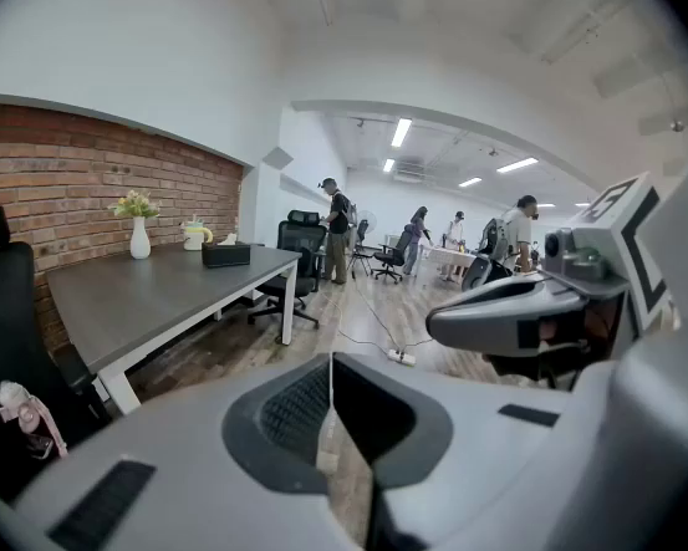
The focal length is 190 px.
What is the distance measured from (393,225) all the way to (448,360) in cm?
471.0

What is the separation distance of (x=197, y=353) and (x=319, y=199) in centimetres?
374.3

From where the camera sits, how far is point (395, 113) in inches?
56.10

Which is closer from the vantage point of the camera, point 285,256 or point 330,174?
point 285,256

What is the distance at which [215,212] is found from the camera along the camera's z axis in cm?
129.6

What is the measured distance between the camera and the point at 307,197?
11.311ft

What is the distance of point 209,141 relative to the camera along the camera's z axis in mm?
891

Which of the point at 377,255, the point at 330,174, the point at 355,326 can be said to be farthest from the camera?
the point at 330,174

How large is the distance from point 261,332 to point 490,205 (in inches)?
276.01

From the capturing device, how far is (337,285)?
294.7 cm

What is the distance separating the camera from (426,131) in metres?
3.25

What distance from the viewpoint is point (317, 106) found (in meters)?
1.43

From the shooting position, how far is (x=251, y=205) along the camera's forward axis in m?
1.57

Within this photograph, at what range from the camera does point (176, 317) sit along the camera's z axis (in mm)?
357

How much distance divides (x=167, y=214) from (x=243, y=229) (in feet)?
2.59

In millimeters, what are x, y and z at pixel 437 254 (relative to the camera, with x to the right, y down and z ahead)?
(1942, -424, 3715)

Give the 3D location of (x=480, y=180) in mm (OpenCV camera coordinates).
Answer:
(4350, -2887, 4854)

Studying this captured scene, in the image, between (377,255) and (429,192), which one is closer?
(377,255)

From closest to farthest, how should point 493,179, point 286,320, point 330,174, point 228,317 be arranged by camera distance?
point 286,320
point 228,317
point 330,174
point 493,179

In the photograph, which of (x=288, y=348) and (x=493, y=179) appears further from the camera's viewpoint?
(x=493, y=179)

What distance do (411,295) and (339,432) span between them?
2.56m

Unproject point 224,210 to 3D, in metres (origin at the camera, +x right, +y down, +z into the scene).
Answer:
(-1.039, -0.565, 1.396)

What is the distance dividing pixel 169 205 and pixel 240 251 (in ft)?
2.30
